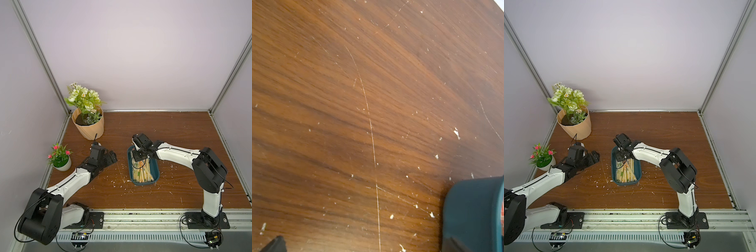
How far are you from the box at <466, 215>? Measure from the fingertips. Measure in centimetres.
12.2
